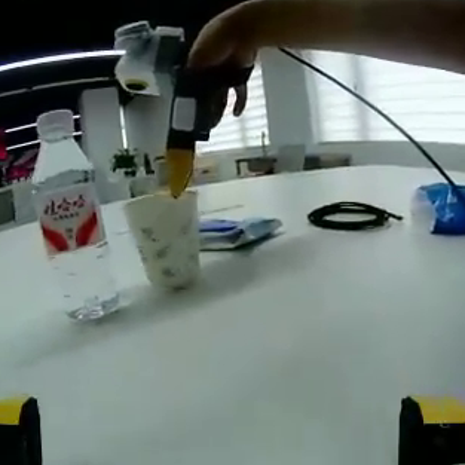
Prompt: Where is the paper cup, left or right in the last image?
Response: left

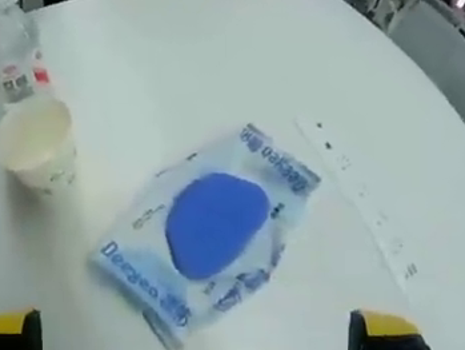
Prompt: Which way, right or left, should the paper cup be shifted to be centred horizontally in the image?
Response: right

